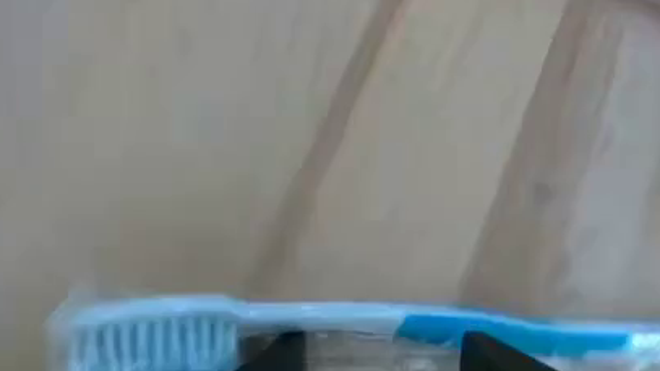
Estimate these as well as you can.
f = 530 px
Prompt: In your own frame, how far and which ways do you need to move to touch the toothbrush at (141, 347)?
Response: The fingertips will meet the toothbrush at (141, 347) after a gripper-frame move of 46 mm left, 5 mm up and 9 mm back.

